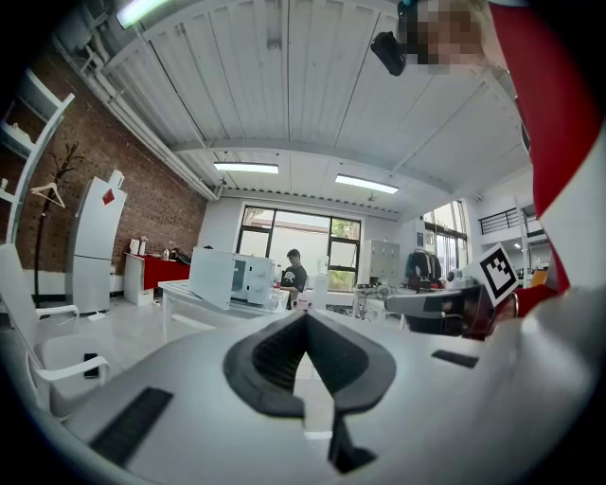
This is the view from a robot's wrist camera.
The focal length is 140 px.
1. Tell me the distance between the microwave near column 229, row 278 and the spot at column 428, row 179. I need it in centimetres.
Approximately 324.8 centimetres.
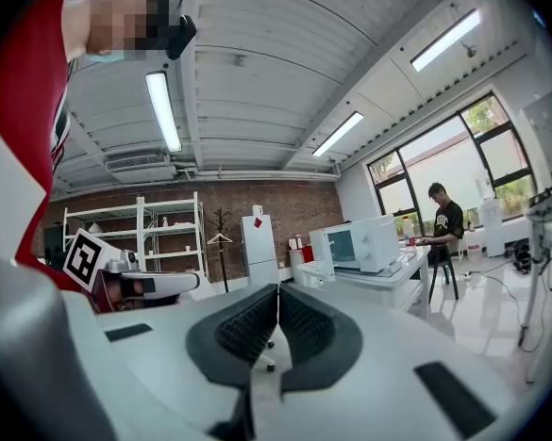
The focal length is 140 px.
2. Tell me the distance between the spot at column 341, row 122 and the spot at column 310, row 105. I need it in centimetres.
Approximately 76.5 centimetres.
